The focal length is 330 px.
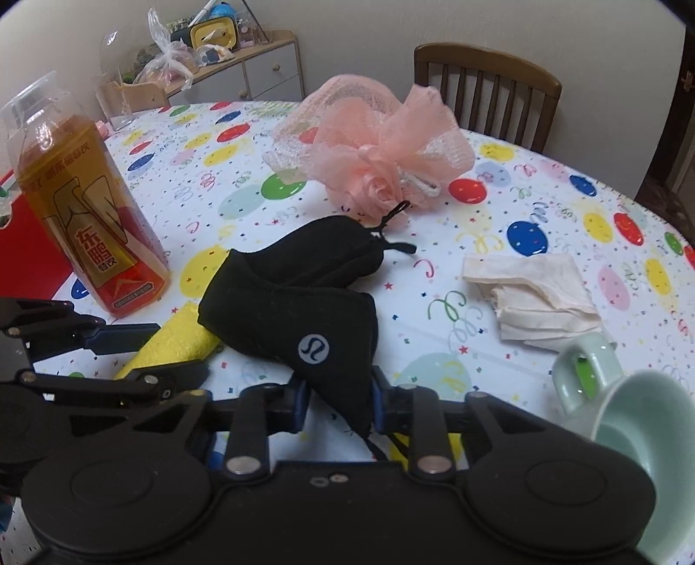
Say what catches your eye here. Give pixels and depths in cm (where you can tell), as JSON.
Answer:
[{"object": "pink mesh bath pouf", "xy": [378, 143]}, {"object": "pale green cup", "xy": [629, 416]}, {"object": "folded cream cloth", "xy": [530, 295], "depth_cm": 17.0}, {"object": "black pouch", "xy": [295, 304], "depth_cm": 14.7}]

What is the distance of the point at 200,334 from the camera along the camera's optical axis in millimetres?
177

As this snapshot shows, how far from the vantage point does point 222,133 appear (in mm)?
386

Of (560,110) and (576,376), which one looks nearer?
(576,376)

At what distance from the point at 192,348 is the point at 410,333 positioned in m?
0.128

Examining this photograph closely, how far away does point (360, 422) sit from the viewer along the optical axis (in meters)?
0.123

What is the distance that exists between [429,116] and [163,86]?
677 mm

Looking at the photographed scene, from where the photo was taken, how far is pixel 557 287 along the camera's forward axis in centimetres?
17.4

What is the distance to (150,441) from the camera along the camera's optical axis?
6.2 centimetres

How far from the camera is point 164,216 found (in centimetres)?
28.2

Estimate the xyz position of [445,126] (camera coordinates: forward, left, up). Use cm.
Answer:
(19.1, -7.1, 11.5)

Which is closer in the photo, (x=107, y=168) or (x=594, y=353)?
(x=594, y=353)

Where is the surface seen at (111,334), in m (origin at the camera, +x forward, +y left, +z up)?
(0.152, 0.133, -0.022)

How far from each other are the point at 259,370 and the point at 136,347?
0.272 ft

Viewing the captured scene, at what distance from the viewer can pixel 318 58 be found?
0.904 m

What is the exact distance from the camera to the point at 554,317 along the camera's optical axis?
0.160 meters

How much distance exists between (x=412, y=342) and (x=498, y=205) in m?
0.159

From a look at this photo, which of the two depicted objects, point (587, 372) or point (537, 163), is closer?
point (587, 372)
